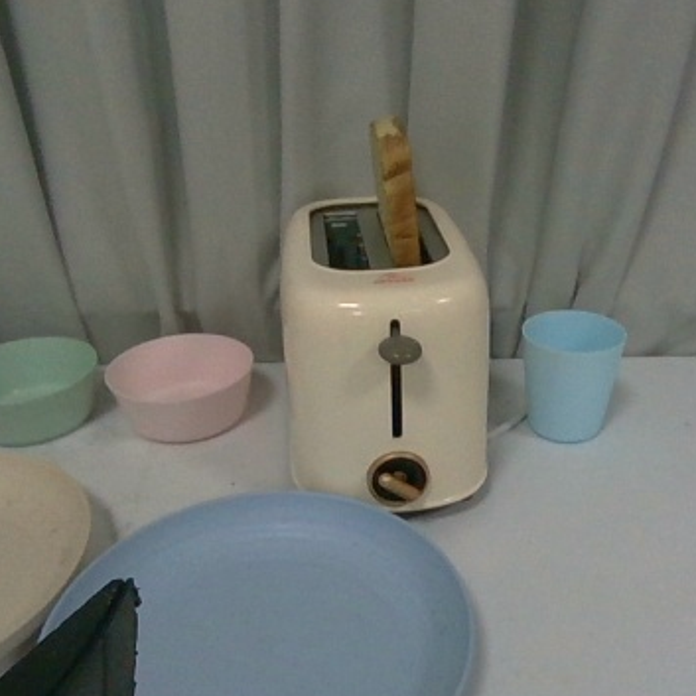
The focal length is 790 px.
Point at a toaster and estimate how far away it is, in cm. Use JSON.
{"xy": [385, 340], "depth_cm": 44.4}
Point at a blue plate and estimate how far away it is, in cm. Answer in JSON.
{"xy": [306, 629], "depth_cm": 43.5}
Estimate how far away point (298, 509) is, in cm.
49.9
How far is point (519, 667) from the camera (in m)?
0.415
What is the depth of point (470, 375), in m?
0.482
